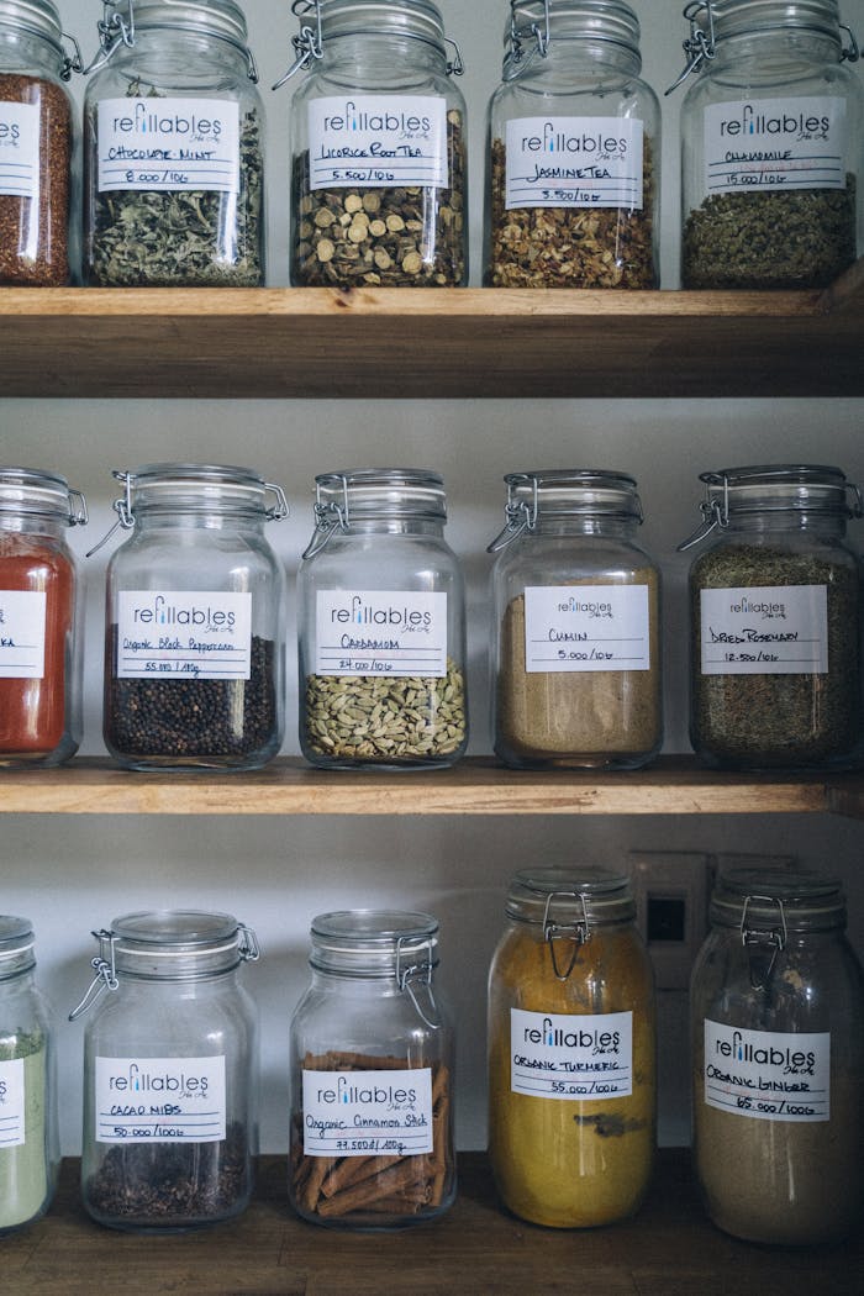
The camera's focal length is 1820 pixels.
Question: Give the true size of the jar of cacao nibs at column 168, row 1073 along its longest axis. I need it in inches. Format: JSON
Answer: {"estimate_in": 8.1}

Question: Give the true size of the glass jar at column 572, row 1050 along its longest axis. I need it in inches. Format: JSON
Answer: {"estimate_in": 8.9}

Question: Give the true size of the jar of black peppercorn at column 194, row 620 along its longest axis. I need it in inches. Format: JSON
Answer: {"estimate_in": 7.6}

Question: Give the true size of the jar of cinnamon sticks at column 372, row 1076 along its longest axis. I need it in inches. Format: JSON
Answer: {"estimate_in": 8.0}

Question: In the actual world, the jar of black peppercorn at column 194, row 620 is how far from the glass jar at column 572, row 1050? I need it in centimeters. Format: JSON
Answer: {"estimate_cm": 35.6}

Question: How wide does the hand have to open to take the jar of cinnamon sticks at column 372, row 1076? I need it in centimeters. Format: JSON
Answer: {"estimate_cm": 10.2}

